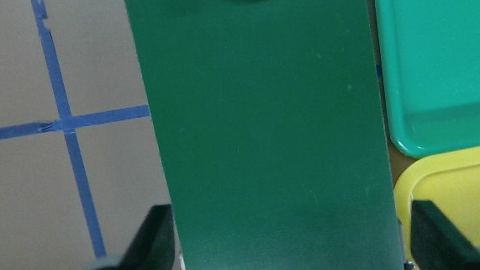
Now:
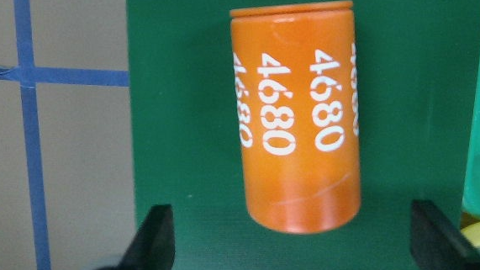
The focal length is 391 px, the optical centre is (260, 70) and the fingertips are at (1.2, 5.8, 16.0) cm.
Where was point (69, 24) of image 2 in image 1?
[93, 79]
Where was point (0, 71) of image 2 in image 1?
[46, 125]
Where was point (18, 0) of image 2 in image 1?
[51, 69]
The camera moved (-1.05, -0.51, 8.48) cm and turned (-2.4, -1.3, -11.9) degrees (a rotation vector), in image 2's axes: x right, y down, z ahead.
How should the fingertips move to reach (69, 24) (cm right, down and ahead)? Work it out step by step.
Same point in image 1: (93, 79)
Lens distortion: small
Corrected for the turn = (93, 79) rotated by (2.4, 1.3, 11.9) degrees = (106, 29)
Shift in x = 106 − 69 = 37 px
Pixels from centre = 106 − 260 = -154 px
Depth = (focal length × move right − pixels from centre × move ahead) ÷ shift = (391 × (-1.05) − (-154) × 8.48) ÷ 37 = (-410.55 − (-1305.92)) ÷ 37 = 895.37 ÷ 37 = 24.2 cm
Right of the camera = (x − centre x) × depth ÷ focal length = (69 − 260) × 24.2 ÷ 391 = -11.8 cm
Down from the camera = (y − centre y) × depth ÷ focal length = (24 − 70) × 24.2 ÷ 391 = -2.8 cm
Offset = (right, down, depth) − fingertips = (-11.8, -2.8, 24.2) − (1.2, 5.8, 16.0) = (-13.0, -8.6, 8.2) cm
Would closing now pinch that exact spot? no
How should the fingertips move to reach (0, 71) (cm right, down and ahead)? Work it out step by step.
Same point in image 1: (46, 125)
Lens distortion: small
Corrected for the turn = (46, 125) rotated by (2.4, 1.3, 11.9) degrees = (53, 64)
Shift in x = 53 − 0 = 53 px
Pixels from centre = 53 − 260 = -207 px
Depth = (focal length × move right − pixels from centre × move ahead) ÷ shift = (391 × (-1.05) − (-207) × 8.48) ÷ 53 = (-410.55 − (-1755.36)) ÷ 53 = 1344.81 ÷ 53 = 25.4 cm
Right of the camera = (x − centre x) × depth ÷ focal length = (0 − 260) × 25.4 ÷ 391 = -16.9 cm
Down from the camera = (y − centre y) × depth ÷ focal length = (71 − 70) × 25.4 ÷ 391 = 0.1 cm
Offset = (right, down, depth) − fingertips = (-16.9, 0.1, 25.4) − (1.2, 5.8, 16.0) = (-18.1, -5.7, 9.4) cm
Would closing now pinch that exact spot? no
